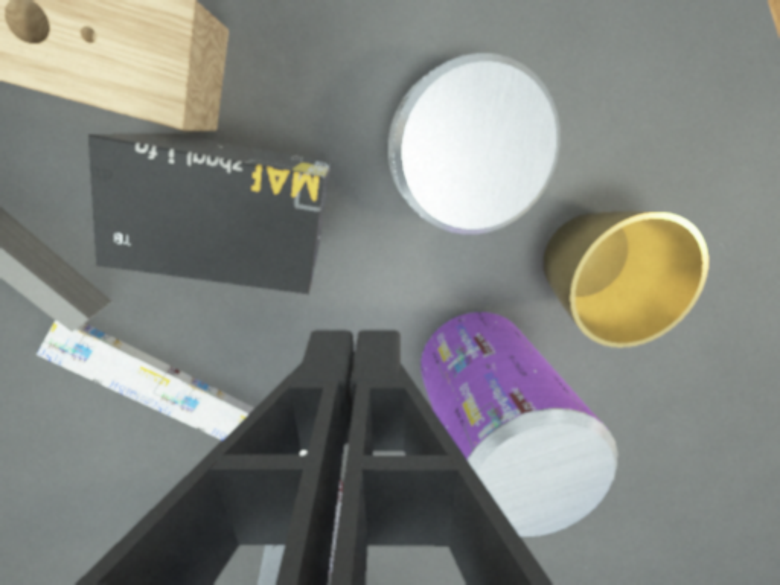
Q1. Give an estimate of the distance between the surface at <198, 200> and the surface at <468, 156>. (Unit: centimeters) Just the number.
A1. 12.4

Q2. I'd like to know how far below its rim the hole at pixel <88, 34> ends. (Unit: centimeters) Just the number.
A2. 0.8

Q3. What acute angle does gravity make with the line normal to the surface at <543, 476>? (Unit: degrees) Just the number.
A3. 0

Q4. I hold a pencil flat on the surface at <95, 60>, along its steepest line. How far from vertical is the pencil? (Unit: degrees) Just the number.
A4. 90

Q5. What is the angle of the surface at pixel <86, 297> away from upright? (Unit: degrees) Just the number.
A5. 0

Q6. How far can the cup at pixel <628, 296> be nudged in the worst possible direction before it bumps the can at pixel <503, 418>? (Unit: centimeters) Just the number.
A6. 2.5

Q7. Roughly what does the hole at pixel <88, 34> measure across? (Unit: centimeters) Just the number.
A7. 0.6

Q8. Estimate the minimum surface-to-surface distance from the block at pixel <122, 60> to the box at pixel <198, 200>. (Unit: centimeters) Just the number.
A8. 0.5

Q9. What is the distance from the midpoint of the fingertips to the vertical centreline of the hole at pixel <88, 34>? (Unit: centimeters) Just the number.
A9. 12.9

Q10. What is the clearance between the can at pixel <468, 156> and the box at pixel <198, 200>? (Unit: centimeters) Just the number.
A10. 3.2

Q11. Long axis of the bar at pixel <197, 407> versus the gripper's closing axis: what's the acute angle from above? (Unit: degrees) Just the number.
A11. 38

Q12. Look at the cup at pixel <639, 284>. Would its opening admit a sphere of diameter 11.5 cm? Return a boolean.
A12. False

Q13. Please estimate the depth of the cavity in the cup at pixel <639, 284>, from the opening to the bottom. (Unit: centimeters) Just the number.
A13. 4.8

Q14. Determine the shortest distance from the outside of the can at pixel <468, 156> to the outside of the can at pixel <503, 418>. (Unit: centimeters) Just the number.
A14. 5.9

